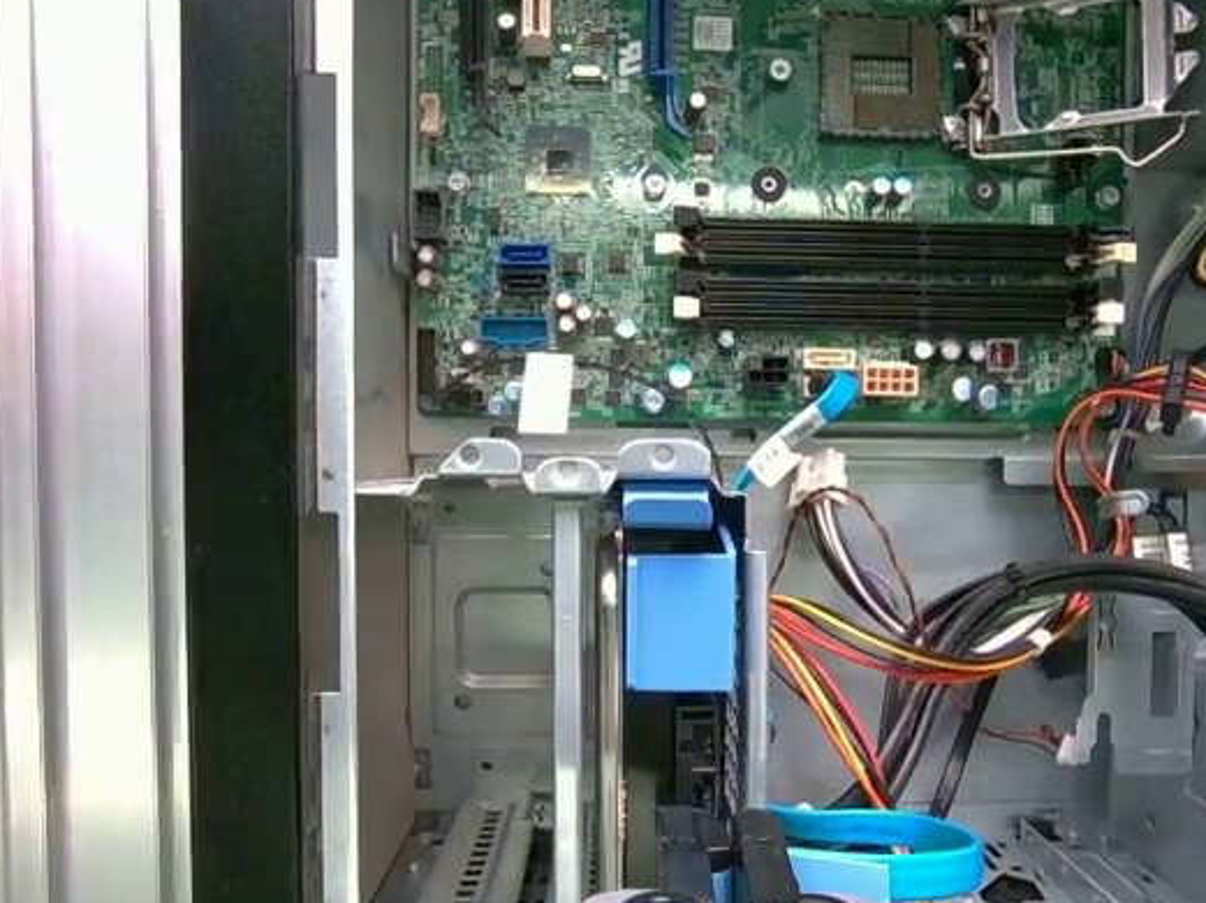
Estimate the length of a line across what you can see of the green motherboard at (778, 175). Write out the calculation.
Actual span ≈ 24.4 cm
Edge pixels: (410, 173), (1121, 177)
Apparent span = √((1121 − 410)² + (177 − 173)²) = 711 px
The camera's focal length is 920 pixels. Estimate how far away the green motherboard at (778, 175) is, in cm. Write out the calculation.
Distance from the camera = focal length × actual span / apparent span = 920 × 24.4 / 711 = 31.6 cm
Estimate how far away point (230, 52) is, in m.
0.151
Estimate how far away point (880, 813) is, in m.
0.214
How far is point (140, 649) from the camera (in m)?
0.328
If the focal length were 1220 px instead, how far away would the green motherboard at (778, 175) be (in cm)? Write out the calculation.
Distance from the camera = focal length × actual span / apparent span = 1220 × 24.4 / 711 = 41.9 cm
